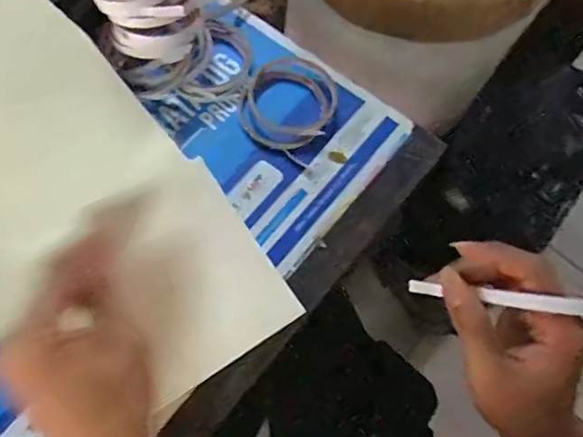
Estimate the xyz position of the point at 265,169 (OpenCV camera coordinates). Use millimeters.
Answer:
(-26, -46, 483)

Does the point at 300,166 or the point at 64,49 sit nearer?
the point at 64,49

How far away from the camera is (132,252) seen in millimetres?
445

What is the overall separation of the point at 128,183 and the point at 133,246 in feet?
0.179

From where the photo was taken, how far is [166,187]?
453mm

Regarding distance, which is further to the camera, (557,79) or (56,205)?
(557,79)

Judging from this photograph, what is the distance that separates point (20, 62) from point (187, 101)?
0.154 meters

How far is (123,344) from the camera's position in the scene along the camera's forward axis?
0.262 metres

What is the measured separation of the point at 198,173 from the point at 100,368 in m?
0.239

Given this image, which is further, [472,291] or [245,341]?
[245,341]

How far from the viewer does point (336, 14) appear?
56.8cm

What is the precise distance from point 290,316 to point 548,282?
0.193m

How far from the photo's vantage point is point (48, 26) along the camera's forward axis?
42.2 cm

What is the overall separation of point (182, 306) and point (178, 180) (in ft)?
0.355

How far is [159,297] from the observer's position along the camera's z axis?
1.466 ft

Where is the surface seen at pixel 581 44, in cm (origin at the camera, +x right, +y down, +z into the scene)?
(40.0, -24.6, 79.2)

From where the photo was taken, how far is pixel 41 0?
430 millimetres

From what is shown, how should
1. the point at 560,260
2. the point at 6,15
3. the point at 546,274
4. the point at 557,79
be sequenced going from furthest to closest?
1. the point at 560,260
2. the point at 557,79
3. the point at 6,15
4. the point at 546,274

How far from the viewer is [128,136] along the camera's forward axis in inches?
17.55

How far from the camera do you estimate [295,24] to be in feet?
2.235

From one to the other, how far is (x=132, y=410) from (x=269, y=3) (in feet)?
3.057

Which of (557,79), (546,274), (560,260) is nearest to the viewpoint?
(546,274)

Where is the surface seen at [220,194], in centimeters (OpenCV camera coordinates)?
(-6.4, -2.2, 46.2)
